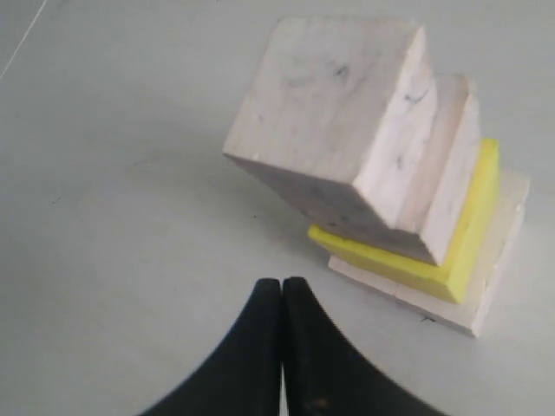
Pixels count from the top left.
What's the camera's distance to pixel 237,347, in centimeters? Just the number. 8.1
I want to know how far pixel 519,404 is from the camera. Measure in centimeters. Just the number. 25.1
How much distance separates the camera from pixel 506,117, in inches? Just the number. 12.3
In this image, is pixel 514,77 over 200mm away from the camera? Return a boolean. true
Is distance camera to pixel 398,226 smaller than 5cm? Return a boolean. false
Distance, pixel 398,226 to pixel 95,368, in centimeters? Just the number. 37.4
